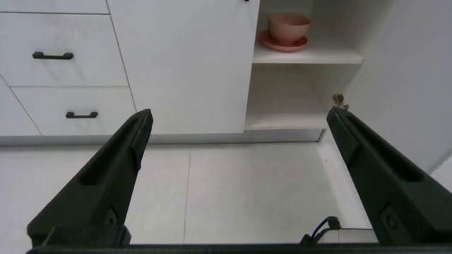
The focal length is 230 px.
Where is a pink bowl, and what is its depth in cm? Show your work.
Location: (283, 28)
Endpoints: (268, 29), (308, 29)
Apparent size = 308 − 268 = 40 px
Real size ≈ 13.0 cm
Distance from the camera = focal length × real size / apparent size = 230 × 13.0 / 40 = 74.8 cm
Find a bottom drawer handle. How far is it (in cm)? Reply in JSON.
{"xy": [71, 116], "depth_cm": 79.9}
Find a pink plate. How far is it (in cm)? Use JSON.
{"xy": [267, 41], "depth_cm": 80.3}
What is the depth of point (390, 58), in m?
0.670
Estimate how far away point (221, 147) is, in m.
0.980
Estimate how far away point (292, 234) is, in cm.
72.9
